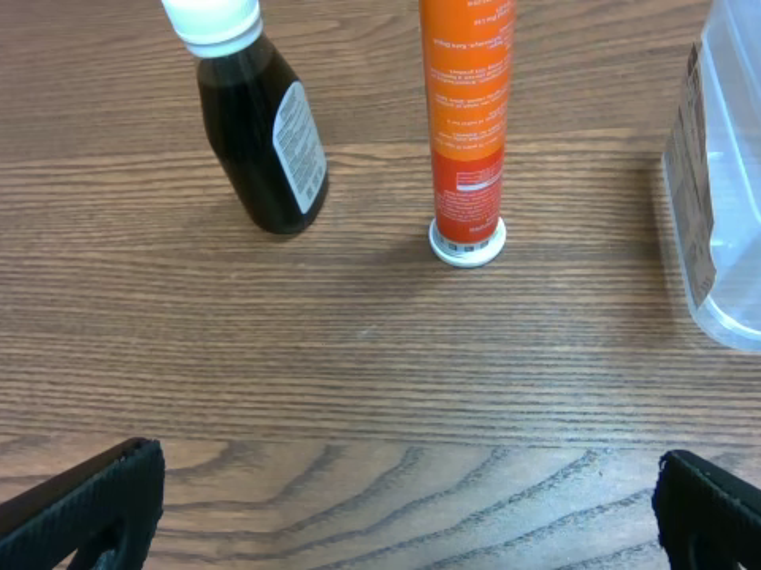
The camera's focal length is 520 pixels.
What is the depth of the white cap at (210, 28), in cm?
17.1
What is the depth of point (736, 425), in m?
0.182
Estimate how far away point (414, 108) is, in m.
0.290
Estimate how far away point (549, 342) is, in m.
0.206
